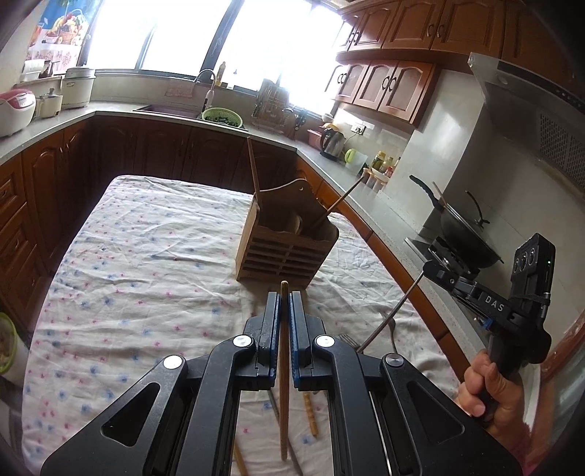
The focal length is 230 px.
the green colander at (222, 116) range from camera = 147 cm
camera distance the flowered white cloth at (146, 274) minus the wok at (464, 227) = -25 cm
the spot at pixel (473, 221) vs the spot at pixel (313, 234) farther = the spot at pixel (473, 221)
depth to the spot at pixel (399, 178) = 105 cm
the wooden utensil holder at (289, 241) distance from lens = 36 cm
